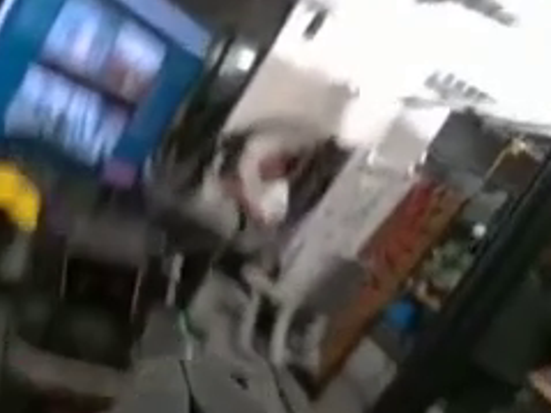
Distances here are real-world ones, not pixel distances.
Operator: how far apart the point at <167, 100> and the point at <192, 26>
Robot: approximately 0.18 m
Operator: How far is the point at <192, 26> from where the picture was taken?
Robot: approximately 1.67 m
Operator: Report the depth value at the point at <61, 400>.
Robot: approximately 0.39 m
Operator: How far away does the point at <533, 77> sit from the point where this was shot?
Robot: approximately 4.74 m
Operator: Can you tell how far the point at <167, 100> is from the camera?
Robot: approximately 1.74 m
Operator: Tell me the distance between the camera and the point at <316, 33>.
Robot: approximately 4.82 m
